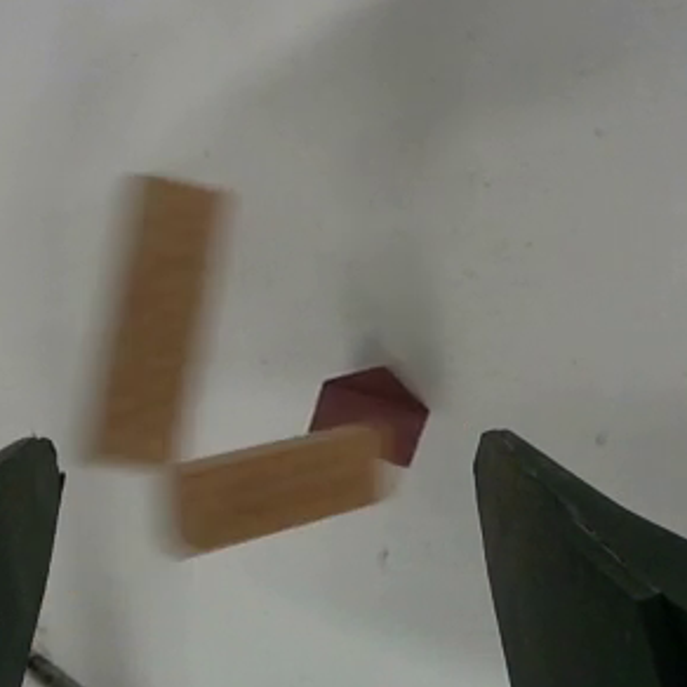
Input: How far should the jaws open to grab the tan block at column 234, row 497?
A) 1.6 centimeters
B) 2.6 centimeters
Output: B)
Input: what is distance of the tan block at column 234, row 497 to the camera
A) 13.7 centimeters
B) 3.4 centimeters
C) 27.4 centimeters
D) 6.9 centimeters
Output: C)
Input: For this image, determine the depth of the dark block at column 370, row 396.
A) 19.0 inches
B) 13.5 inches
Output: B)
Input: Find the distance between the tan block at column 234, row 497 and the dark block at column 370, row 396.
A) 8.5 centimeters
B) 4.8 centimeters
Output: A)
